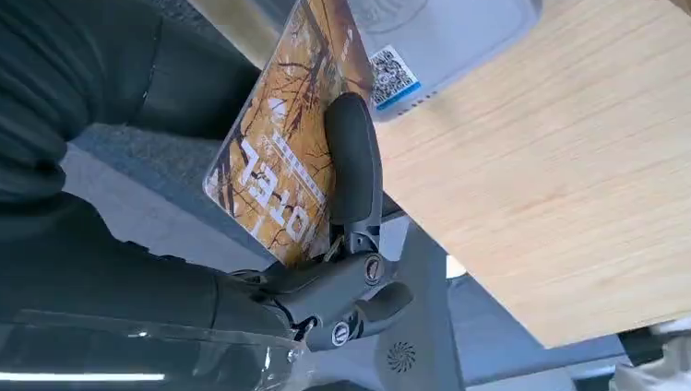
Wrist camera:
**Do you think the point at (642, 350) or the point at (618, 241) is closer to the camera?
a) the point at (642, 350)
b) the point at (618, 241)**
b

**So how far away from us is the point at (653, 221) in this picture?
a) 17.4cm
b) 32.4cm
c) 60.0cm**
b

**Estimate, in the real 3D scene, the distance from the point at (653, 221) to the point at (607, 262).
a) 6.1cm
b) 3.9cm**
a

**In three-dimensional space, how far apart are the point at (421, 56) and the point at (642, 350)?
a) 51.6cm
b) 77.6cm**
b

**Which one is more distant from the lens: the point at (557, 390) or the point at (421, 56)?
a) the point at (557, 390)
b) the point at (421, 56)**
a

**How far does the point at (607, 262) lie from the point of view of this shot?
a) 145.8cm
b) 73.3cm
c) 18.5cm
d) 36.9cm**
d

